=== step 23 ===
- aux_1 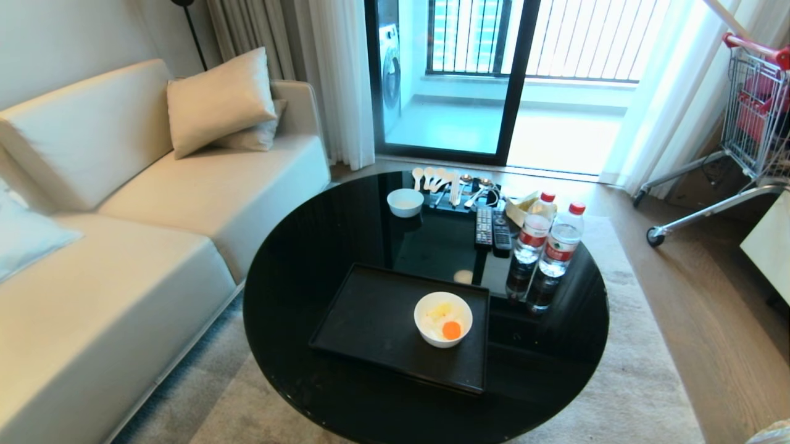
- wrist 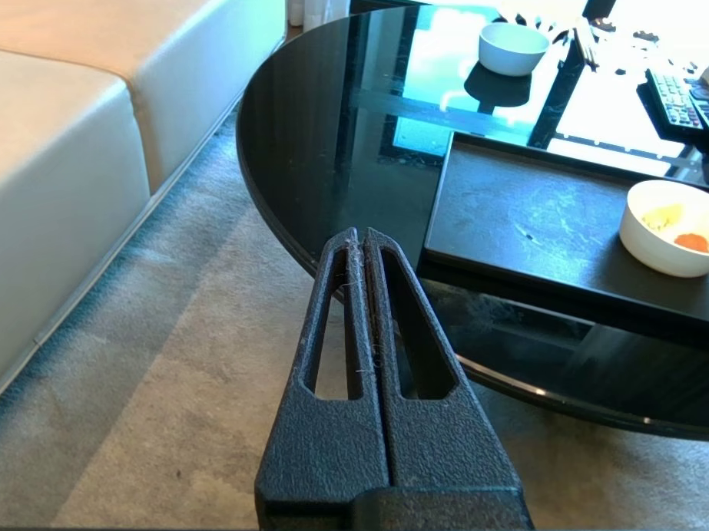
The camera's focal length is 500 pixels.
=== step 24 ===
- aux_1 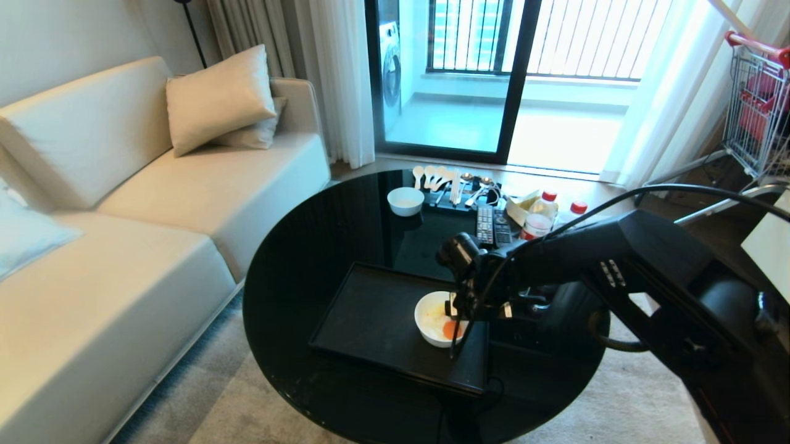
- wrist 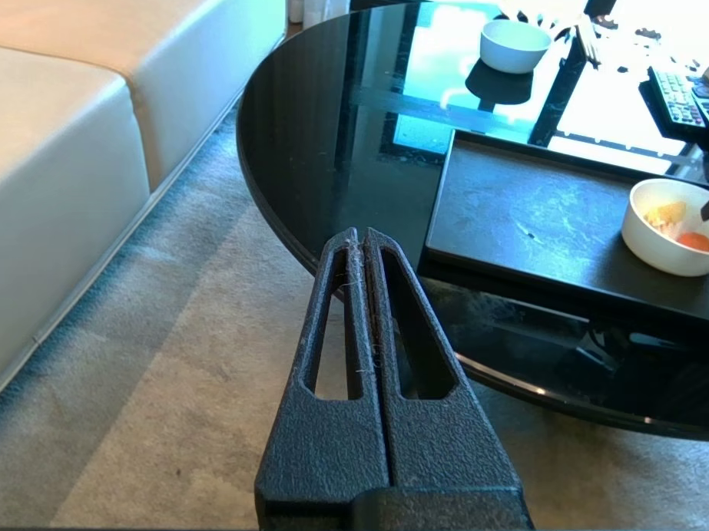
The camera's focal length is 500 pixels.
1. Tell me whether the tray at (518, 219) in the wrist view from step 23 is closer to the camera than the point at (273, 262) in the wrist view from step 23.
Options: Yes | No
Yes
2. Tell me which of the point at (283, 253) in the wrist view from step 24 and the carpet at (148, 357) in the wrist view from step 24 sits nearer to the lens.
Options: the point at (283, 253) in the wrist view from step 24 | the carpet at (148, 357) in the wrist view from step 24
the carpet at (148, 357) in the wrist view from step 24
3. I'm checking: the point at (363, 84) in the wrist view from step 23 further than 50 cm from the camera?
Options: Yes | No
Yes
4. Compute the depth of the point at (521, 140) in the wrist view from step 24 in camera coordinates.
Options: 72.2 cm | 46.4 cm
72.2 cm
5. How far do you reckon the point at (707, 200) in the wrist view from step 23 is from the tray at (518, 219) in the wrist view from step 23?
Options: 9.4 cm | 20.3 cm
20.3 cm
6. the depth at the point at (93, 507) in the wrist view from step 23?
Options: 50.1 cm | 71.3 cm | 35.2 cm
71.3 cm
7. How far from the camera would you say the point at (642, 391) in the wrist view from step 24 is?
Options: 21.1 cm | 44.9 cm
44.9 cm
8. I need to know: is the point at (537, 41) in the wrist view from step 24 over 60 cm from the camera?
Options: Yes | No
Yes
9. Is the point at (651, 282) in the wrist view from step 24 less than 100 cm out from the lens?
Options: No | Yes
Yes
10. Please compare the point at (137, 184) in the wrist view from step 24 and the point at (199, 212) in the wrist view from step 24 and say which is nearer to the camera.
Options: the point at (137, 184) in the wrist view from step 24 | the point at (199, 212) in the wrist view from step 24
the point at (137, 184) in the wrist view from step 24
